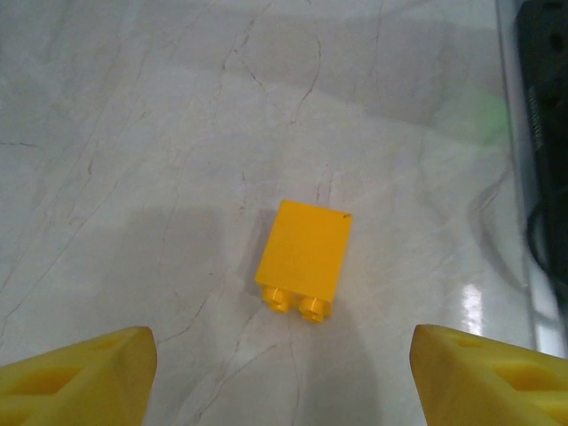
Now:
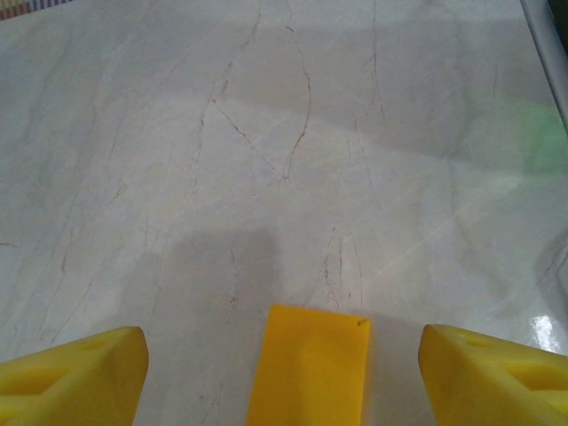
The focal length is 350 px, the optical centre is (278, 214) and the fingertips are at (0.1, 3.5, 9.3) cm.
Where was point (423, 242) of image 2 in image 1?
[393, 182]
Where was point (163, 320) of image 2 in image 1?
[181, 218]
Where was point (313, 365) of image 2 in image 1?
[309, 240]
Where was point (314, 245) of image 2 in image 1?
[311, 175]
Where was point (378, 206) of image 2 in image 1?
[364, 153]
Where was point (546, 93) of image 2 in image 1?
[500, 88]
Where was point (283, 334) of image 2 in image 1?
[289, 220]
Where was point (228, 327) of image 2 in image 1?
[235, 227]
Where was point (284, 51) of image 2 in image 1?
[301, 19]
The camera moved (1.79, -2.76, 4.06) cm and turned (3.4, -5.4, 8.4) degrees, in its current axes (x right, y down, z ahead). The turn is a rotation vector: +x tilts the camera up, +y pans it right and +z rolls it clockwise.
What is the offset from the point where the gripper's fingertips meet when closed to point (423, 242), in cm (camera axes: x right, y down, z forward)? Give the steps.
In image 1: (393, 182)
Lens distortion: small
Corrected for the turn = (393, 182) rotated by (-3.4, 5.4, -8.4) degrees = (425, 183)
Parallax in y = 183 - 242 = -59 px
Pixels from centre = 183 - 214 = -31 px
Depth = (focal length · move down - pixels from centre · move ahead) / parallax = (350 · (-2.76) - (-31) · 4.06) / (-59) = (-966 - (-125.86)) / (-59) = -840.14 / (-59) = 14.2 cm
Right of the camera = (x - centre x) · depth / focal length = (423 - 278) · 14.2 / 350 = 5.9 cm
Down from the camera = (y - centre y) · depth / focal length = (242 - 214) · 14.2 / 350 = 1.1 cm
From the fingertips = (right, down, depth) - fingertips = (5.9, 1.1, 14.2) - (0.1, 3.5, 9.3) = (5.8, -2.4, 4.9) cm
Between the fingers? no
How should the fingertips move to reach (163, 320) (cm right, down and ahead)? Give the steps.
In image 1: (181, 218)
Lens distortion: small
Corrected for the turn = (181, 218) rotated by (-3.4, 5.4, -8.4) degrees = (218, 250)
Parallax in y = 250 - 320 = -70 px
Pixels from centre = 250 - 214 = 36 px
Depth = (focal length · move down - pixels from centre · move ahead) / parallax = (350 · (-2.76) - 36 · 4.06) / (-70) = (-966 - 146.16) / (-70) = -1112.16 / (-70) = 15.9 cm
Right of the camera = (x - centre x) · depth / focal length = (163 - 278) · 15.9 / 350 = -5.2 cm
Down from the camera = (y - centre y) · depth / focal length = (320 - 214) · 15.9 / 350 = 4.8 cm
From the fingertips = (right, down, depth) - fingertips = (-5.2, 4.8, 15.9) - (0.1, 3.5, 9.3) = (-5.3, 1.3, 6.6) cm
Between the fingers? no
